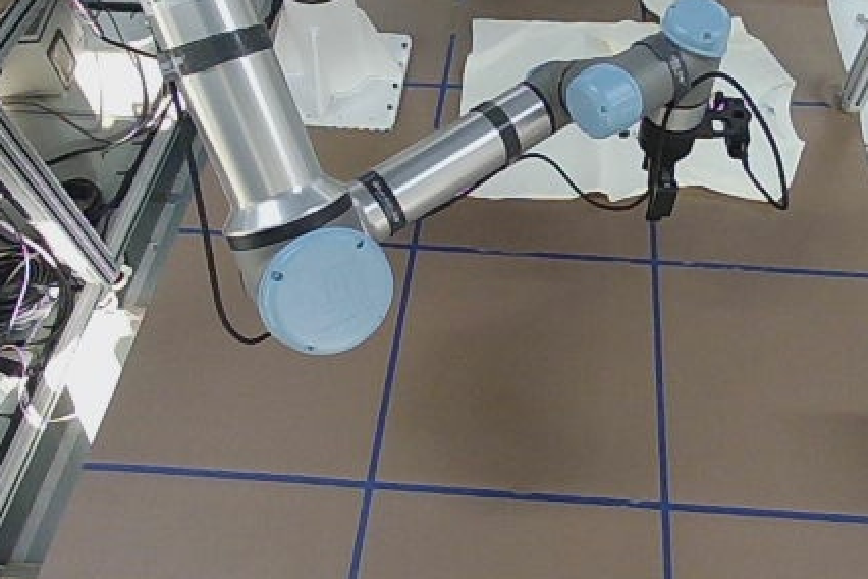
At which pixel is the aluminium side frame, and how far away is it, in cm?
(25, 196), 175.0 cm
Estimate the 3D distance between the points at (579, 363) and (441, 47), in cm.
77.6
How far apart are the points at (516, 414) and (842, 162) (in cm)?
77.0
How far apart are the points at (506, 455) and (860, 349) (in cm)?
56.5
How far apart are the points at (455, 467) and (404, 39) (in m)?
0.914
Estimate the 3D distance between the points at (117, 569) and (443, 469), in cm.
42.8
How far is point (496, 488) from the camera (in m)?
1.014
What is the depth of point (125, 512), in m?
0.999
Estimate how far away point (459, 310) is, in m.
1.184
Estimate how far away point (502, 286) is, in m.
1.207
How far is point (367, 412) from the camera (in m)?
1.084
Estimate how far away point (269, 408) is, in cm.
108.6
